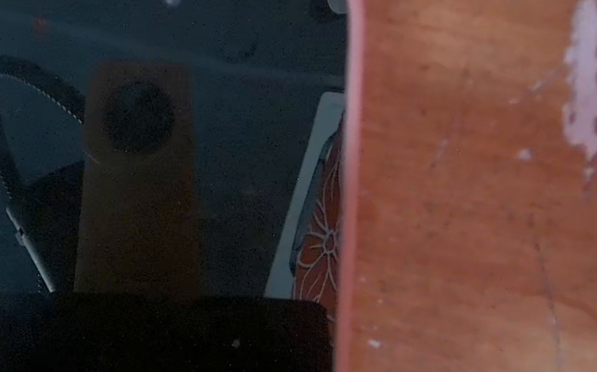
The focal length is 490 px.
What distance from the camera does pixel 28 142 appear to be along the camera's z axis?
0.069m

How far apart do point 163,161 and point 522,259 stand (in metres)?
0.081

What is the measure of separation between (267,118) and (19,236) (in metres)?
0.044

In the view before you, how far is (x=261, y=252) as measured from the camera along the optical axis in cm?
8.2

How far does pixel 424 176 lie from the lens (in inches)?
4.60

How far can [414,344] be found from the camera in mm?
121

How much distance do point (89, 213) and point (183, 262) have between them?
0.017m

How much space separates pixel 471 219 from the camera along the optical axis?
12.0 cm

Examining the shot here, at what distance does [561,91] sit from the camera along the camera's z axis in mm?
119

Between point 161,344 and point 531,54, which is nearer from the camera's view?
point 161,344

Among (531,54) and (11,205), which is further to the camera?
(531,54)

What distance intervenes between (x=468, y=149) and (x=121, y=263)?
7.6cm

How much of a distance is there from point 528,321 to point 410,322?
0.023 m

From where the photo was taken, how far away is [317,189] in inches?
3.27

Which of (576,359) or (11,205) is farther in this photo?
(576,359)

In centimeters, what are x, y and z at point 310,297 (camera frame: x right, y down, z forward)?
(0.1, 1.7, 8.4)

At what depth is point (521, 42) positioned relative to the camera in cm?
11.7

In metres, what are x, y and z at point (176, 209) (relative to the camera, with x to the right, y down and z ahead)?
(-0.020, 0.004, 0.077)

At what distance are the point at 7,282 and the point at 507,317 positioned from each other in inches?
4.06

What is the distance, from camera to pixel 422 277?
0.392 ft

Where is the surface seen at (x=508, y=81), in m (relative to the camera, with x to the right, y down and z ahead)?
(0.038, -0.019, 0.117)
